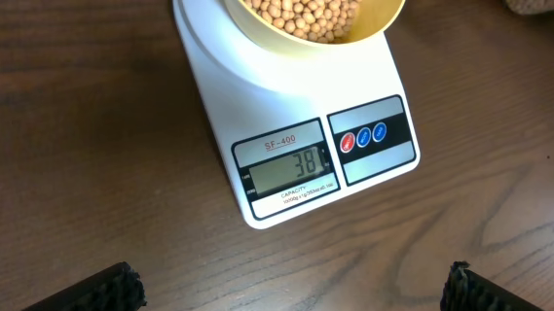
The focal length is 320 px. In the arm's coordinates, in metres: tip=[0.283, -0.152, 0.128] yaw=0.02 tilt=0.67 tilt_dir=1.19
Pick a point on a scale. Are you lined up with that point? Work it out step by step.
Scale: at (310, 117)
Where the gripper would land if lowered straight down: (236, 249)
Error right in the picture: about 0.045 m
Error up in the picture: about 0.094 m
Picture right, in the arm's axes = (cos(yaw), sin(yaw)) = (cos(0.02), sin(0.02)) = (1.000, 0.020)
Picture up, in the arm's axes = (-sin(yaw), cos(yaw)) = (-0.020, 1.000)
Move = error right * picture right + error up * picture up = 0.045 * (1.000, 0.020) + 0.094 * (-0.020, 1.000) = (0.043, 0.095) m
Goal = tip + move = (0.283, -0.152) + (0.043, 0.095) = (0.326, -0.057) m
Length of the move = sqrt(0.043^2 + 0.095^2) = 0.104 m
Lined up (within 0.02 m)? 0.104 >= 0.02, so no
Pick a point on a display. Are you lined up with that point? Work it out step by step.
Display: at (297, 166)
Where the gripper would land if lowered straight down: (236, 249)
Error right in the picture: about 0.037 m
Error up in the picture: about 0.058 m
Picture right, in the arm's axes = (cos(yaw), sin(yaw)) = (cos(0.02), sin(0.02)) = (1.000, 0.020)
Picture up, in the arm's axes = (-sin(yaw), cos(yaw)) = (-0.020, 1.000)
Move = error right * picture right + error up * picture up = 0.037 * (1.000, 0.020) + 0.058 * (-0.020, 1.000) = (0.036, 0.059) m
Goal = tip + move = (0.283, -0.152) + (0.036, 0.059) = (0.319, -0.093) m
Length of the move = sqrt(0.036^2 + 0.059^2) = 0.069 m
Lined up (within 0.02 m)? 0.069 >= 0.02, so no
